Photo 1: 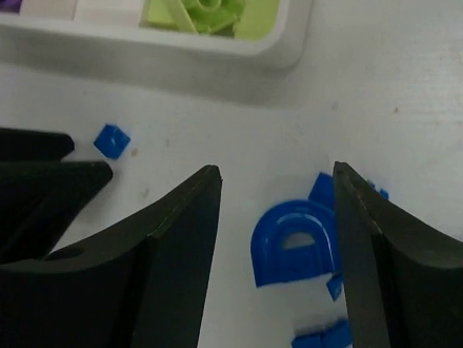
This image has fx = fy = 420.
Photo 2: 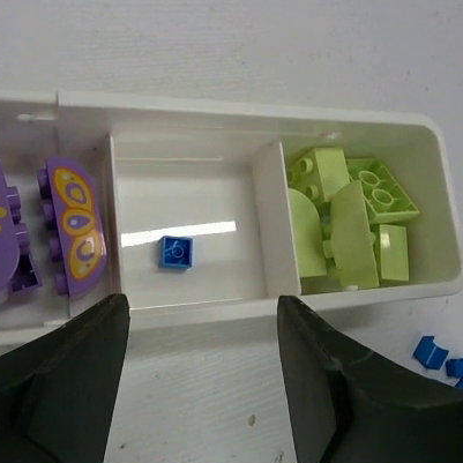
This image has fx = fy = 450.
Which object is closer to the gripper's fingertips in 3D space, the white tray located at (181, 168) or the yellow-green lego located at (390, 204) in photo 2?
white tray
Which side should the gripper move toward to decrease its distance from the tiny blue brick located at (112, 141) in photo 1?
left
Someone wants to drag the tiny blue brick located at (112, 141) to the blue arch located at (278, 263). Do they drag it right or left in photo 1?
right
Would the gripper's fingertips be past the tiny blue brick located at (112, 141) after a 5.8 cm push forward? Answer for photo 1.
no
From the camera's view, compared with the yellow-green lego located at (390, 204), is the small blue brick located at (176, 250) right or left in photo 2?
left
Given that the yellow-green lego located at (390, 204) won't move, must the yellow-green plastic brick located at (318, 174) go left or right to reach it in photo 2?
right
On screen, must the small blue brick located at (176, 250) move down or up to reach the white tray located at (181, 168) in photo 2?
up
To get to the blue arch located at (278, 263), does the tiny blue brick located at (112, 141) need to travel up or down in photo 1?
down
